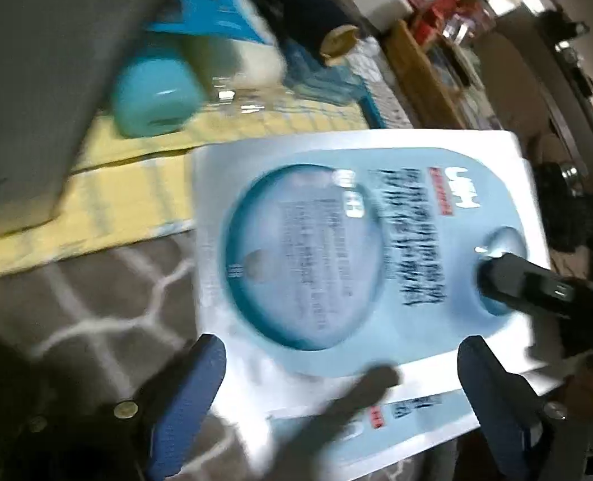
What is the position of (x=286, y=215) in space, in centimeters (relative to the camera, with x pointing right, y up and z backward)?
(-0.4, 1.1, -14.3)

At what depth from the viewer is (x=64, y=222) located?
99 millimetres

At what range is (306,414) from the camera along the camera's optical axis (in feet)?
0.429

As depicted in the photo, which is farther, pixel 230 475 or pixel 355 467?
pixel 355 467

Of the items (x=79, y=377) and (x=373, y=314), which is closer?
(x=79, y=377)

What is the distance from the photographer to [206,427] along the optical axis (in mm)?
109

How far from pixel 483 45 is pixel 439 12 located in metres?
1.303

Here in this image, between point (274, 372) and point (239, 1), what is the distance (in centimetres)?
20.9

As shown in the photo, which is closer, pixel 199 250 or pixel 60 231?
pixel 60 231

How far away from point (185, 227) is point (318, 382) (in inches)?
3.27

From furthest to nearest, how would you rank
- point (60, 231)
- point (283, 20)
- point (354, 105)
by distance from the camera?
point (354, 105) → point (283, 20) → point (60, 231)

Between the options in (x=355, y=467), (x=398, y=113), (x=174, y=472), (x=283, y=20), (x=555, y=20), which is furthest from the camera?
(x=555, y=20)

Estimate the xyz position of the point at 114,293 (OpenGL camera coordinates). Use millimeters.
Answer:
(-63, -18, -105)

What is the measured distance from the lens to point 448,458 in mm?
192

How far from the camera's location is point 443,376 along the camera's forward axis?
0.137 meters

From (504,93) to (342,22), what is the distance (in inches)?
66.34

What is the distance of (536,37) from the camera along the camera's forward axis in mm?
1417

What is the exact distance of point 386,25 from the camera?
51.1 centimetres

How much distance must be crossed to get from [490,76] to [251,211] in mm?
1807

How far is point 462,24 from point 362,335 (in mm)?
675

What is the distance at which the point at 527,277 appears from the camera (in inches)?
5.29

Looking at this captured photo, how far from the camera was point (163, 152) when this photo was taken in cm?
14.1

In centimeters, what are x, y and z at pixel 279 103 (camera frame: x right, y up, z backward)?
(-1.4, 9.5, -22.6)
